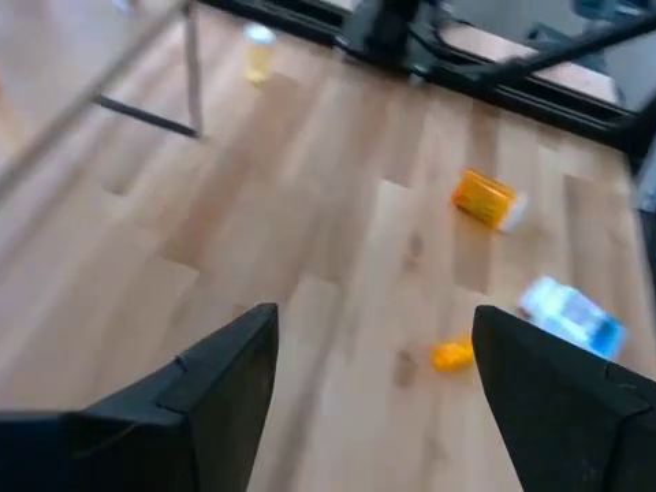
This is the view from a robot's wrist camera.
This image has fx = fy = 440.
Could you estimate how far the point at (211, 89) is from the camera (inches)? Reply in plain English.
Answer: The distance between the lens and the point at (211, 89) is 20.3 in.
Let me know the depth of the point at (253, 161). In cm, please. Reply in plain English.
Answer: From where the picture was taken, the point at (253, 161) is about 46.7 cm away.
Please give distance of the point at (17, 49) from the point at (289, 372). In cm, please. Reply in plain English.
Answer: A straight line from the point at (17, 49) to the point at (289, 372) would be 28.6 cm long.
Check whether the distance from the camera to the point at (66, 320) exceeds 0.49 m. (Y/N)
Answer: N
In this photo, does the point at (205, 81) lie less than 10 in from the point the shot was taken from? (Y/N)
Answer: N
